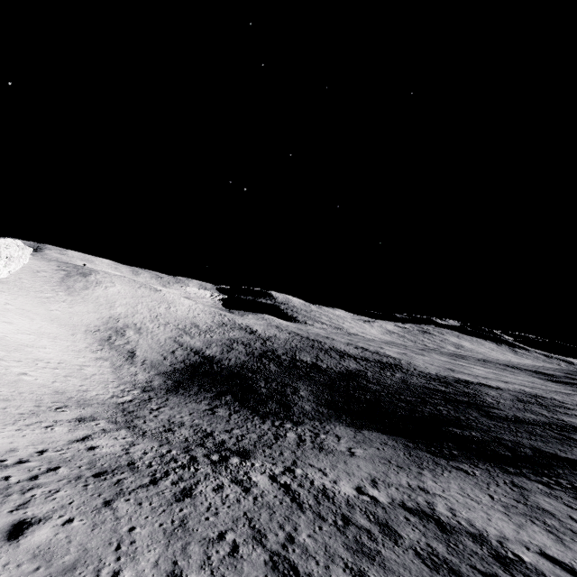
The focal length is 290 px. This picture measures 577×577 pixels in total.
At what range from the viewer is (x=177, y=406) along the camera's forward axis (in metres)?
35.8

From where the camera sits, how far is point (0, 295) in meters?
50.1

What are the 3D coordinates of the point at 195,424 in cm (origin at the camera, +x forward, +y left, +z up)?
(2908, 940, -1368)

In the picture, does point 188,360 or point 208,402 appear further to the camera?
point 188,360

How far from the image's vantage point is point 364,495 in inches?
635

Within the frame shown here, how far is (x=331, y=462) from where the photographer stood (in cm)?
2138

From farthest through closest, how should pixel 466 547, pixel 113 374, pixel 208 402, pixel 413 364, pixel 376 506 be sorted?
pixel 413 364
pixel 113 374
pixel 208 402
pixel 376 506
pixel 466 547

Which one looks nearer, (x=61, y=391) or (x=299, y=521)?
(x=299, y=521)

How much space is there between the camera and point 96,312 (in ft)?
214

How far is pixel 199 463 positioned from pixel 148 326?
58.3 meters

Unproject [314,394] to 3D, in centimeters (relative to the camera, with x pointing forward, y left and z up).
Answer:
(4531, -404, -1664)

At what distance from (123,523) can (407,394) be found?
146ft

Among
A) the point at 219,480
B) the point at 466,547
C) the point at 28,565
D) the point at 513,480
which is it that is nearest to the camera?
the point at 28,565

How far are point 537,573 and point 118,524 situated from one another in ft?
50.6

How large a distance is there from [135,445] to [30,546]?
1267cm

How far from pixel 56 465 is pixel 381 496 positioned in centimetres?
1735

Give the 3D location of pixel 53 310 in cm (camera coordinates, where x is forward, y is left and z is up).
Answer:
(5703, 4643, -437)

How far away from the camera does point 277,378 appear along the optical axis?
2098 inches

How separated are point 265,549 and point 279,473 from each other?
27.8 feet

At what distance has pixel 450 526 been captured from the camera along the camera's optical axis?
44.0 feet

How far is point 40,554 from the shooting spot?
8305 millimetres

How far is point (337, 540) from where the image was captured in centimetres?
1140

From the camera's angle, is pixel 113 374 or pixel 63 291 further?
pixel 63 291
